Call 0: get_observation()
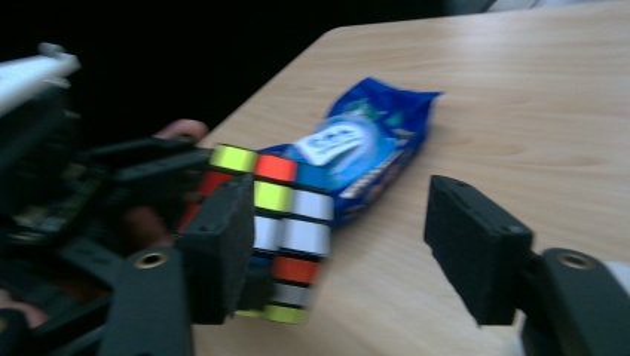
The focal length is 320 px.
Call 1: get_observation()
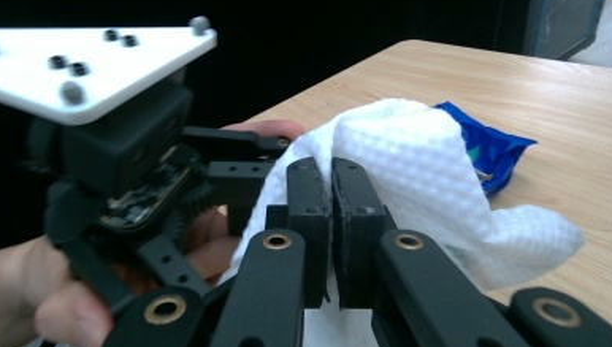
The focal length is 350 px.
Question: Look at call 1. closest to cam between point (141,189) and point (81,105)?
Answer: point (81,105)

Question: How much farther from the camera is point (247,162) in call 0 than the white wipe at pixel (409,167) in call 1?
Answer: 6.7cm

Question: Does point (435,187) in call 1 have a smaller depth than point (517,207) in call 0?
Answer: yep

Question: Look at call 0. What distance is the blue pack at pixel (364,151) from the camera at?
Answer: approx. 29.5cm

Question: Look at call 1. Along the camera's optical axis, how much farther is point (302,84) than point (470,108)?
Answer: approx. 67.6cm

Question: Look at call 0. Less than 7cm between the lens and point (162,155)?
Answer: nope

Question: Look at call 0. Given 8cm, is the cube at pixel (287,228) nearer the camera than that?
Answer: nope

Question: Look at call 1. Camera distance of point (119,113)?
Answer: approx. 10.3cm

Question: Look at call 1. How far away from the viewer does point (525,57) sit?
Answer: approx. 48.1cm

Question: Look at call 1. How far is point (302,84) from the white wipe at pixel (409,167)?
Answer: approx. 103.4cm

